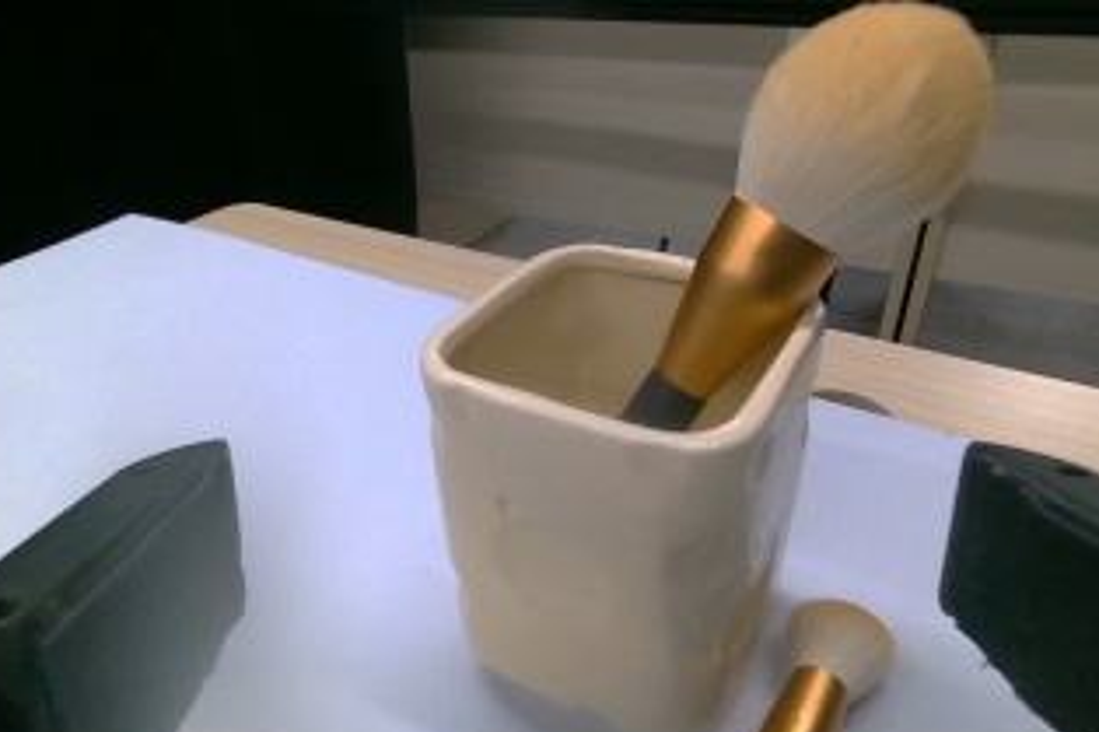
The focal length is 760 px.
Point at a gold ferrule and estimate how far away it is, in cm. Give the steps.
Position in the image: (764, 267)
Edges: (685, 391), (787, 227)
Apparent span = sqrt((787 - 685)^2 + (391 - 227)^2) = 193 px
Actual span: about 4.5 cm
Distance = focal length * actual span / apparent span = 760 * 4.5 / 193 = 17.7 cm
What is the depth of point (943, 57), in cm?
14.8
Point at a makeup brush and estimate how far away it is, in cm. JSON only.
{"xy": [866, 113], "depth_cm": 15.1}
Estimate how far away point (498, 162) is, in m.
1.64
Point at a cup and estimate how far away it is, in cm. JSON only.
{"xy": [614, 520], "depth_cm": 16.0}
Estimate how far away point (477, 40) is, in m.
1.51
